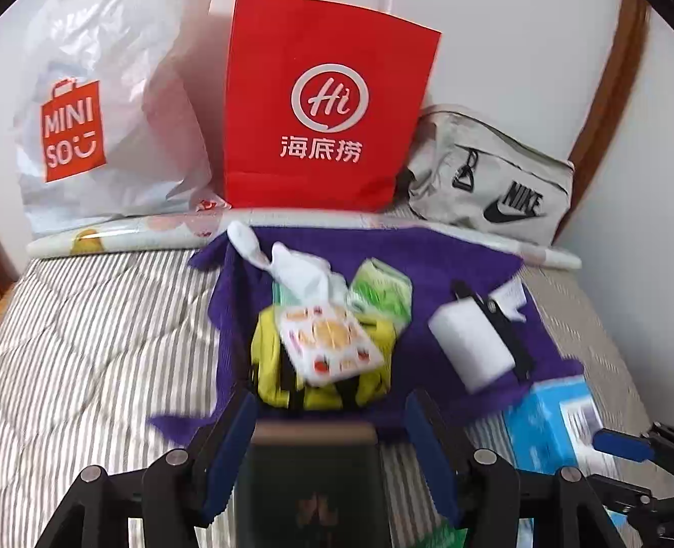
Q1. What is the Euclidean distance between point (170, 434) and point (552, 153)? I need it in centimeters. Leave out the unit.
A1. 80.5

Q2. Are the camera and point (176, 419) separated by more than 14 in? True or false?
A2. False.

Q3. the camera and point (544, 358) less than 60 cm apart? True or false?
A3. True.

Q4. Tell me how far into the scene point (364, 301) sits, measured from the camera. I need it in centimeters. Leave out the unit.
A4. 25.0

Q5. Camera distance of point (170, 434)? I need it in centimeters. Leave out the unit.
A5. 15.5

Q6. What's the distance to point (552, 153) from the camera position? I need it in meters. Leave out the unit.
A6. 0.544

